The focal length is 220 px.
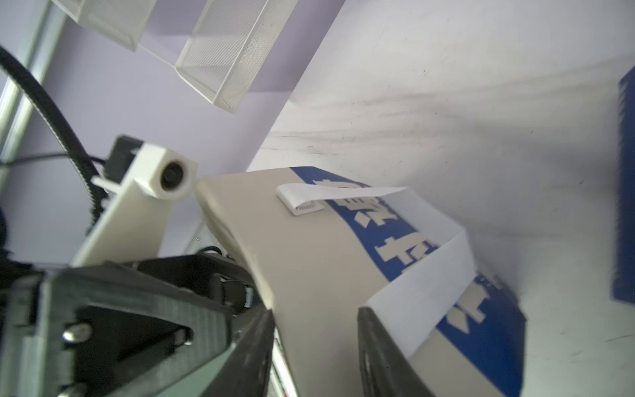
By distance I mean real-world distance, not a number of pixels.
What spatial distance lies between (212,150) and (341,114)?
0.348 metres

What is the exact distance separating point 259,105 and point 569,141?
0.567 m

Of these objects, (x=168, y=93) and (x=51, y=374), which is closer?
(x=51, y=374)

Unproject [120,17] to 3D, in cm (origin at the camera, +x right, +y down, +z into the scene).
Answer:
(-26.2, -22.2, 29.9)

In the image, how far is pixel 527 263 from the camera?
23.5 centimetres

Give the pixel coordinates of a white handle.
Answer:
(423, 275)

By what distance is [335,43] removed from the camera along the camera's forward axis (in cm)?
51.1

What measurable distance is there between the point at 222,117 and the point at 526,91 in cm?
56.3

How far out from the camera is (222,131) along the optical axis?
22.42 inches

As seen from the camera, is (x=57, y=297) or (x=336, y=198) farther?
(x=336, y=198)

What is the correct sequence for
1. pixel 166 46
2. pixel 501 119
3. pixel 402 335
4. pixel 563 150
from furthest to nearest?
pixel 166 46, pixel 501 119, pixel 563 150, pixel 402 335

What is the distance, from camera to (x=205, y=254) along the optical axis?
18.2 cm

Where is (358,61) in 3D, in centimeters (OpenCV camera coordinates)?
(9.0, -25.3, 45.5)

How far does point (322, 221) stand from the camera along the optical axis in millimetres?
158

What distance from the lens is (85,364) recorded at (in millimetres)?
94

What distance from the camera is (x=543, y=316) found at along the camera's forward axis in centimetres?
21.9

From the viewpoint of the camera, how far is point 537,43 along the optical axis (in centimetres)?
27.5

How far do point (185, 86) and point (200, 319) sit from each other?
0.517m
